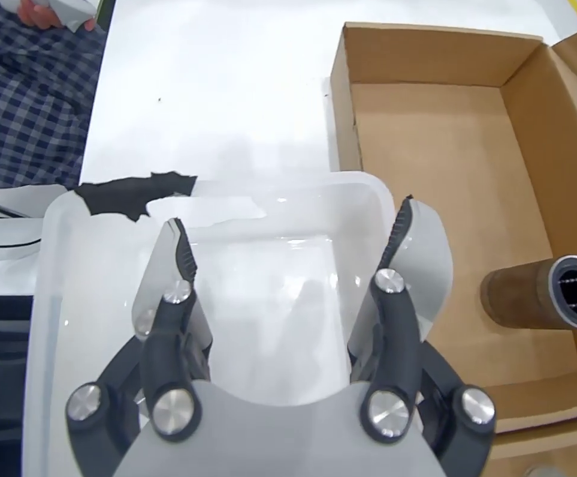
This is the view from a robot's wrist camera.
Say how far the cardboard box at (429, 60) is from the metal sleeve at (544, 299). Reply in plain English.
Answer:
In the real scene, the cardboard box at (429, 60) and the metal sleeve at (544, 299) are separated by 24.4 centimetres, point to point.
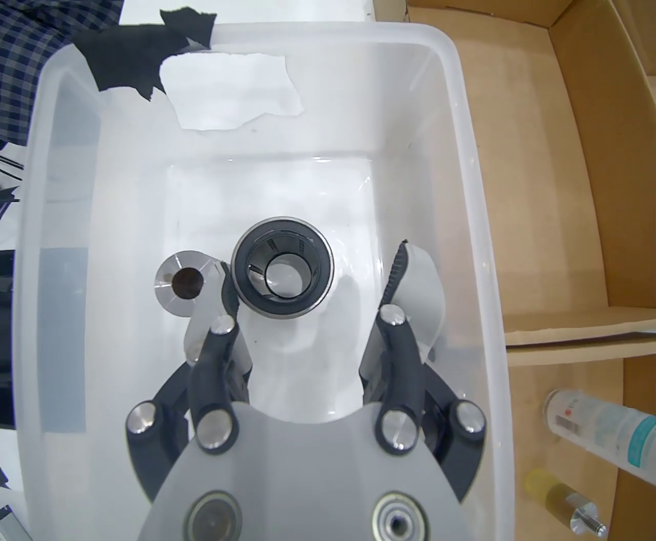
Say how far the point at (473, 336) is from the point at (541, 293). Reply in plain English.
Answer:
In the real scene, the point at (473, 336) and the point at (541, 293) are separated by 15.8 centimetres, point to point.
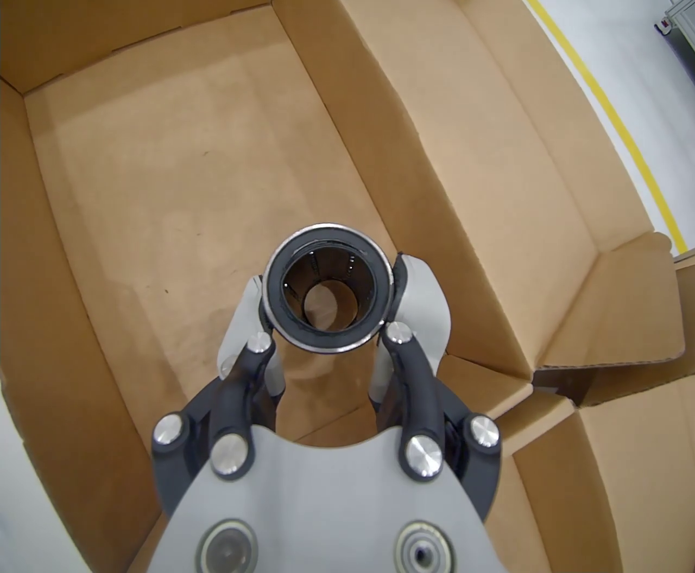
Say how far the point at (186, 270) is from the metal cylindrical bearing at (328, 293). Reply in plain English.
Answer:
In the real scene, the point at (186, 270) and the metal cylindrical bearing at (328, 293) are separated by 9.4 centimetres, point to point.
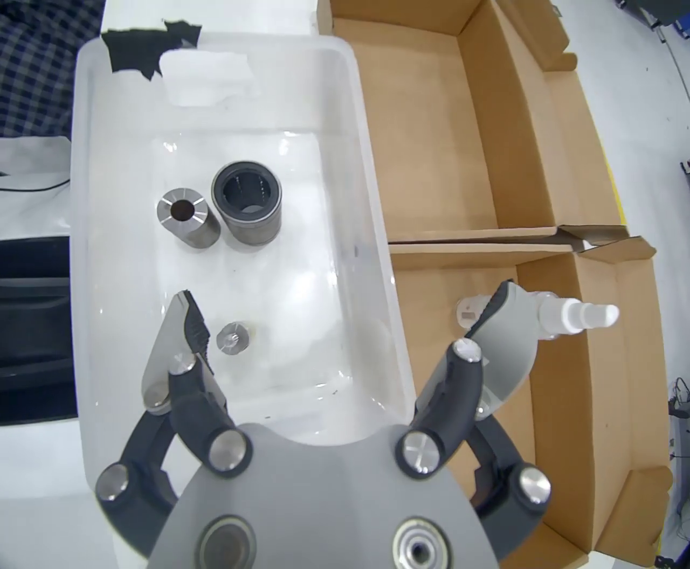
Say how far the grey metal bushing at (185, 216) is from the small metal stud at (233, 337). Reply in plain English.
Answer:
In the real scene, the grey metal bushing at (185, 216) and the small metal stud at (233, 337) are separated by 10.5 centimetres, point to point.
